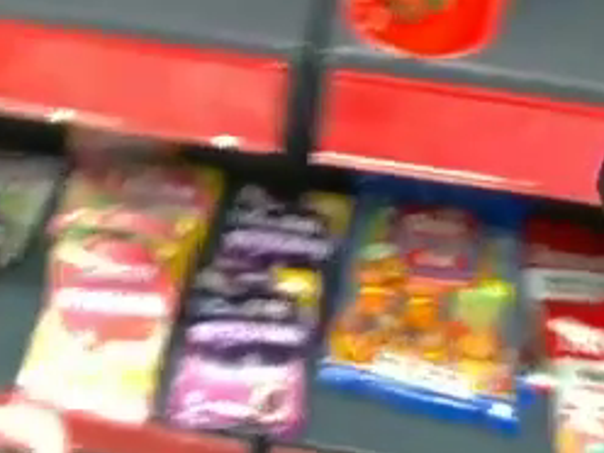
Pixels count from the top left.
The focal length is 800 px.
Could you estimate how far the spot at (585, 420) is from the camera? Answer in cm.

Looks like 66.8 cm.

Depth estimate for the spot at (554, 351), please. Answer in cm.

It's roughly 69.3 cm from the lens.

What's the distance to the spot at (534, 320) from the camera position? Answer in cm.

I'd estimate 71.3 cm.

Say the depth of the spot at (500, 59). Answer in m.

The spot at (500, 59) sits about 0.326 m away.

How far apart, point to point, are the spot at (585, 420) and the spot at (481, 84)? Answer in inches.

It's about 17.1 in.

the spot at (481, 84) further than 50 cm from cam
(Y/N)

N.

